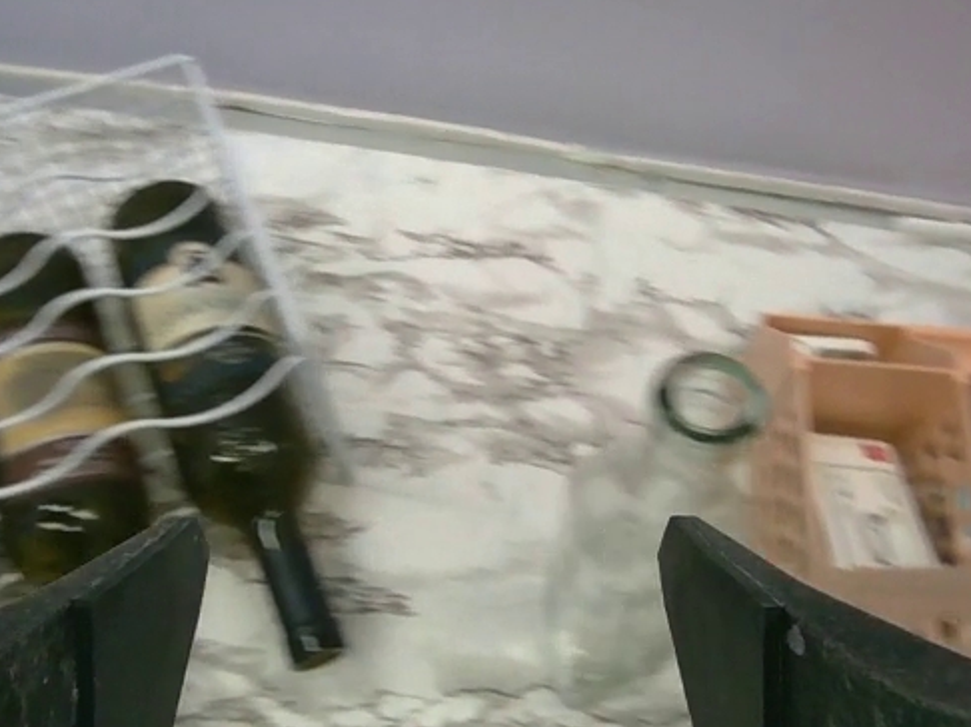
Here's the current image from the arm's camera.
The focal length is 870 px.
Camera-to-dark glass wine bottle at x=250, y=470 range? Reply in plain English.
The camera is 43.2 centimeters from the dark glass wine bottle at x=250, y=470.

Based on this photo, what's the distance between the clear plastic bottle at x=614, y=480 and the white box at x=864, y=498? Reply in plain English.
Straight line: 22.5 centimeters.

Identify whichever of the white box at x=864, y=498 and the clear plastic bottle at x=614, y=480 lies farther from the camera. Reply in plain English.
The white box sits farther back.

